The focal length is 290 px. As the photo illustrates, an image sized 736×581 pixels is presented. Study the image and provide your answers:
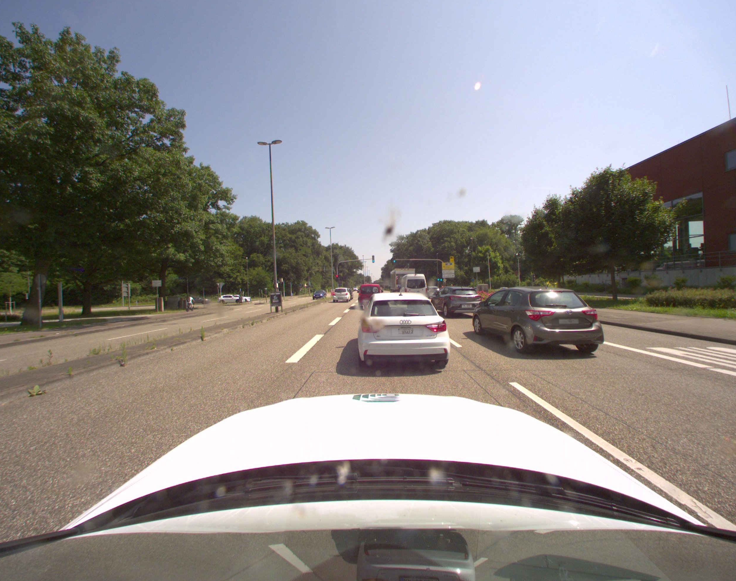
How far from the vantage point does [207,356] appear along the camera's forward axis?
662 centimetres

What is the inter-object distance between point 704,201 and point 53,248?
43.3 metres

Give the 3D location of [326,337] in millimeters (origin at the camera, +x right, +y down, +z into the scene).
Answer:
(-1256, 1410, 8706)

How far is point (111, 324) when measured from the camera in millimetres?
17954

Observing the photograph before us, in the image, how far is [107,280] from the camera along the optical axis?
32.7 metres

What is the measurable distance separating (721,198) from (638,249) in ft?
39.2

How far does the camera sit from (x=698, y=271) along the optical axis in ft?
67.8

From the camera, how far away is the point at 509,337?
698 centimetres

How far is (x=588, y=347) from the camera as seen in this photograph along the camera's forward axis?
249 inches

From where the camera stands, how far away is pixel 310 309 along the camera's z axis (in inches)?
813

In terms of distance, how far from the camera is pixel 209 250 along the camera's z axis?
36502 millimetres

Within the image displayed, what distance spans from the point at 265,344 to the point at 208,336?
2.24 metres

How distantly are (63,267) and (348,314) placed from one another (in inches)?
1083

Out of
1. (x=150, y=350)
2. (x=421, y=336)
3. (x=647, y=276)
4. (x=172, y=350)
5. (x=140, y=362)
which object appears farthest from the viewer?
(x=647, y=276)

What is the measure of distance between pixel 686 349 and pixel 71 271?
40057 mm

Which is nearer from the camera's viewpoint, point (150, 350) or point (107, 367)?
point (107, 367)

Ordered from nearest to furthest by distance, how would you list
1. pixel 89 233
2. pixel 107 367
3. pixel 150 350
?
pixel 107 367 → pixel 150 350 → pixel 89 233

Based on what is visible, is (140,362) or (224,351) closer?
(140,362)

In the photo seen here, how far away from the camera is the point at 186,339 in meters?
8.10

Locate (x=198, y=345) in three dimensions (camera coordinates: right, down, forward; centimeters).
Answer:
(-461, 146, 789)

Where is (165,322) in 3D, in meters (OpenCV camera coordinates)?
(-13.40, 2.05, 19.17)

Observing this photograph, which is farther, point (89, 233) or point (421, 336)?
point (89, 233)

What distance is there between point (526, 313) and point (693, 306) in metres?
10.1
